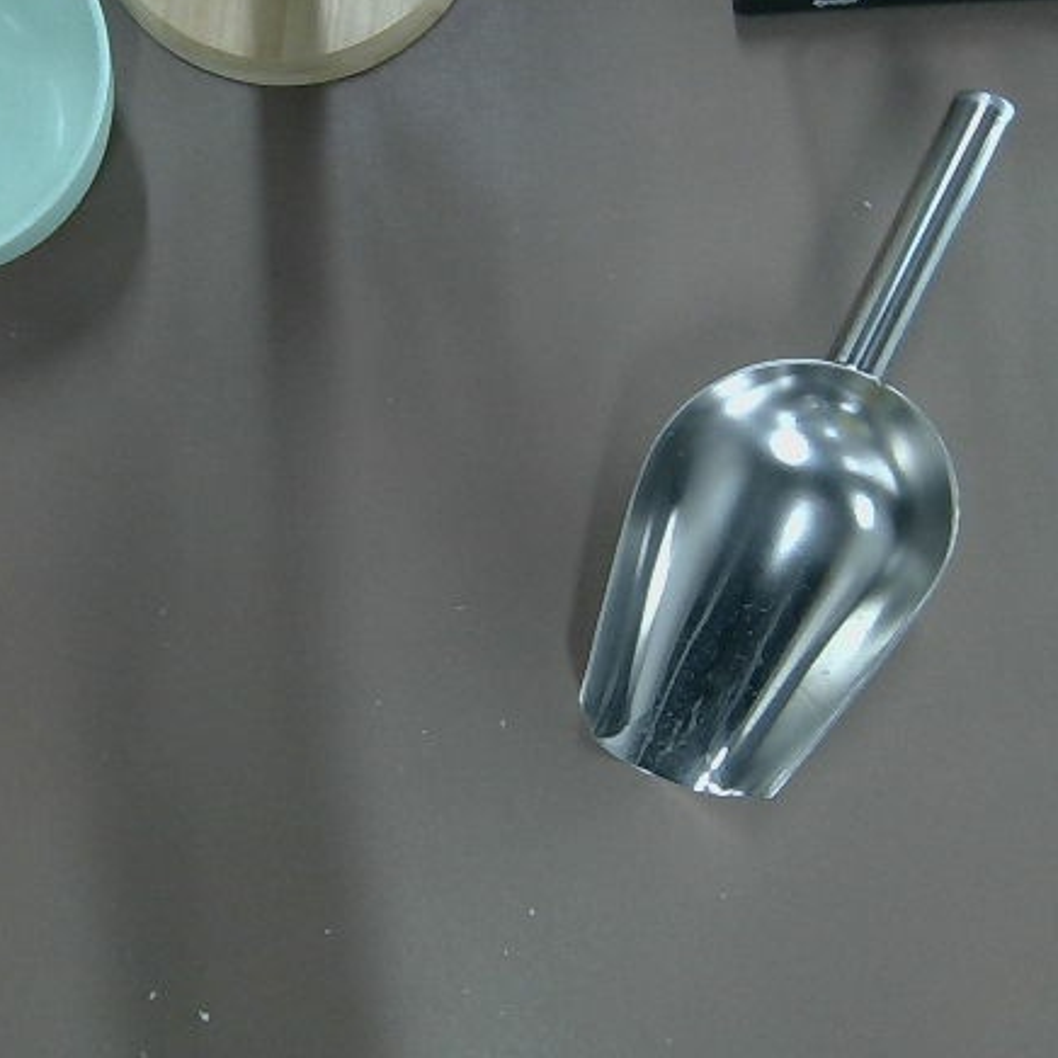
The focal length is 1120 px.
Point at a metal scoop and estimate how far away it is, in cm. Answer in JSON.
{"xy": [792, 510], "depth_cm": 36.7}
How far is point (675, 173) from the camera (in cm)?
40.6
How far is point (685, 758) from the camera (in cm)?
37.7
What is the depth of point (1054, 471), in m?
0.39
